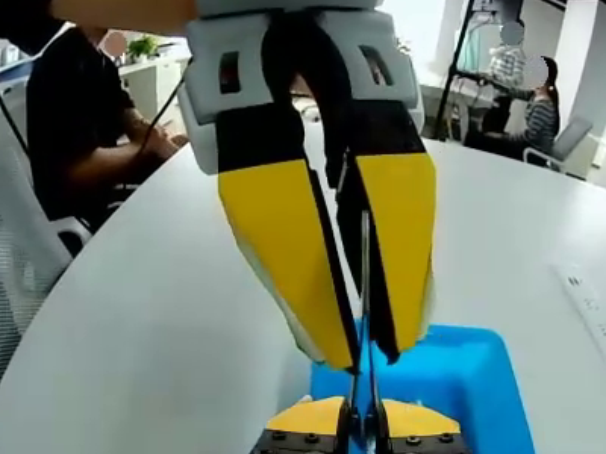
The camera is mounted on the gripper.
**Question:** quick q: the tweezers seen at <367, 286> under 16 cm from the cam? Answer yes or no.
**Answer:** Yes

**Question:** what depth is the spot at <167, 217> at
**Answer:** ~36.2 cm

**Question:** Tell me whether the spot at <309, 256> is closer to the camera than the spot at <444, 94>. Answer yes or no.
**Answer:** Yes

